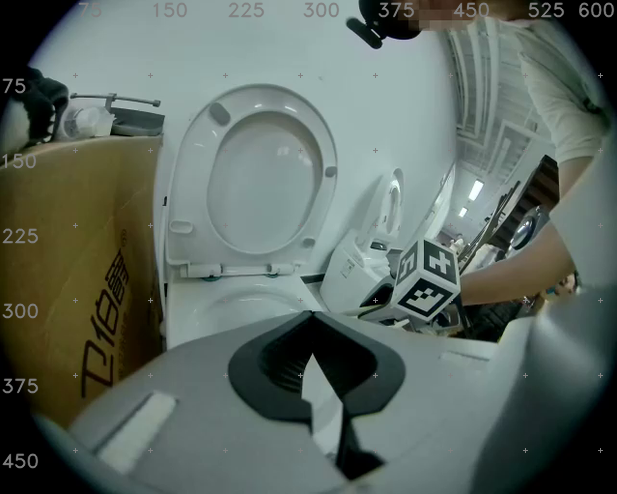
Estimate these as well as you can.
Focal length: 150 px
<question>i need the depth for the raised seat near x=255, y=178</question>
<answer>26.1 centimeters</answer>
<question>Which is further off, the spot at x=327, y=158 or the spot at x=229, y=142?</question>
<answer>The spot at x=327, y=158</answer>
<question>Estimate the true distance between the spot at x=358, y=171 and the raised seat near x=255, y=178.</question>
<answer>64.1 centimeters</answer>
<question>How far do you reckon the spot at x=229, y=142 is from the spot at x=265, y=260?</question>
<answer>27.3 centimeters</answer>
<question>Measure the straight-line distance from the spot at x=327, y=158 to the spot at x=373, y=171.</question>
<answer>61.7 centimeters</answer>
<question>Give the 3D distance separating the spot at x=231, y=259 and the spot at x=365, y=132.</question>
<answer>78.6 centimeters</answer>
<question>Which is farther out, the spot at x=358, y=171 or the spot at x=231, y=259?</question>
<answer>The spot at x=358, y=171</answer>
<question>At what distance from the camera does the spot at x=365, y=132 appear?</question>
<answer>57.0 centimeters</answer>
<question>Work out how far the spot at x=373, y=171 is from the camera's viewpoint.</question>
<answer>76.6 centimeters</answer>
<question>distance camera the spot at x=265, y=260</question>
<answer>36.8 centimeters</answer>
